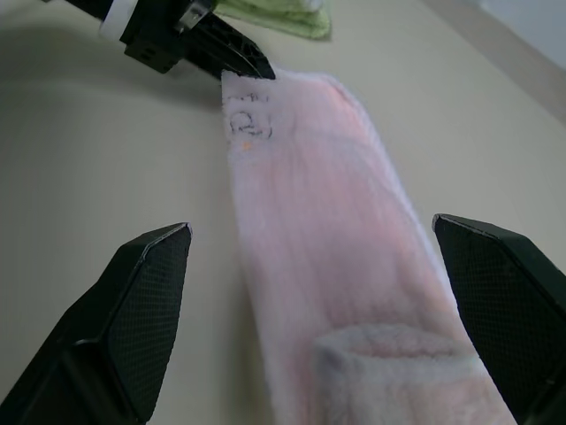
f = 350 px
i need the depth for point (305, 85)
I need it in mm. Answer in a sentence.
The depth of point (305, 85) is 280 mm.

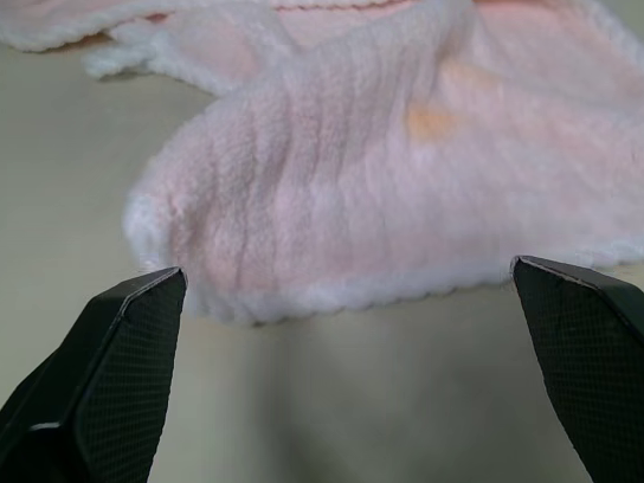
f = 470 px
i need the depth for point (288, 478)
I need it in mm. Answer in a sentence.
The depth of point (288, 478) is 119 mm.

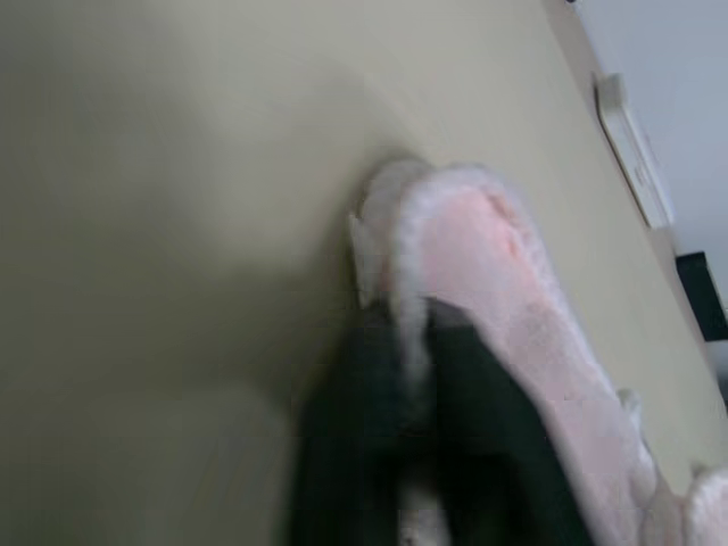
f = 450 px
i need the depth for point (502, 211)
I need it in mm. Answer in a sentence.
The depth of point (502, 211) is 142 mm.

